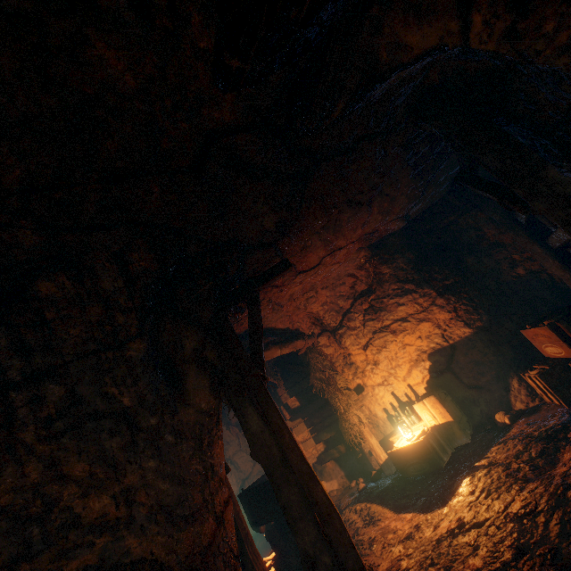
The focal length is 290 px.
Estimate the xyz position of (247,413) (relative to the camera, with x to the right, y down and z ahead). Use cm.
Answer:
(-48, 161, 360)

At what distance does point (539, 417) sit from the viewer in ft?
16.2

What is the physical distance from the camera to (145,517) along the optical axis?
264cm

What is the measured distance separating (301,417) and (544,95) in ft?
28.9

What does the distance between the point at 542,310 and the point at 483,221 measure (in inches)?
87.3

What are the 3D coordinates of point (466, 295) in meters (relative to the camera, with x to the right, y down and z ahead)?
(4.07, 0.23, 6.43)

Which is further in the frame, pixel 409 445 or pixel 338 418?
pixel 338 418

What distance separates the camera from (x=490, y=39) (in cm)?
200

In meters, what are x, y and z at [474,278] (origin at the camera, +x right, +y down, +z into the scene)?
(4.29, -0.15, 6.50)

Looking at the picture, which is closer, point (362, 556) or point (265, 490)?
point (362, 556)

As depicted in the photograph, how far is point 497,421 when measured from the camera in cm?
554

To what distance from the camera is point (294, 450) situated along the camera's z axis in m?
3.43

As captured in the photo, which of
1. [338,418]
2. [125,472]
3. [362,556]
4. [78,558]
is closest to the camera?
[78,558]

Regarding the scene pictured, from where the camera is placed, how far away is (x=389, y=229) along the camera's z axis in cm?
685

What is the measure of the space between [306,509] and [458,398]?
5.18 meters

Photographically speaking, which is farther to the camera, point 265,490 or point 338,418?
point 338,418

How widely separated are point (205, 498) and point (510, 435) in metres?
5.01

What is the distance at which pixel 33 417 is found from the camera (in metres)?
2.65

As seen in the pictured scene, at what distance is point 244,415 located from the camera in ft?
11.8

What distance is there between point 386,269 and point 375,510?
509 centimetres

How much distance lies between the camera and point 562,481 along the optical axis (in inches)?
125

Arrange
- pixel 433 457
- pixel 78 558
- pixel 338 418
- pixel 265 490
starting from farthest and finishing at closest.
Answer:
pixel 338 418
pixel 265 490
pixel 433 457
pixel 78 558

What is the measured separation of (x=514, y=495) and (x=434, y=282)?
4.28 m
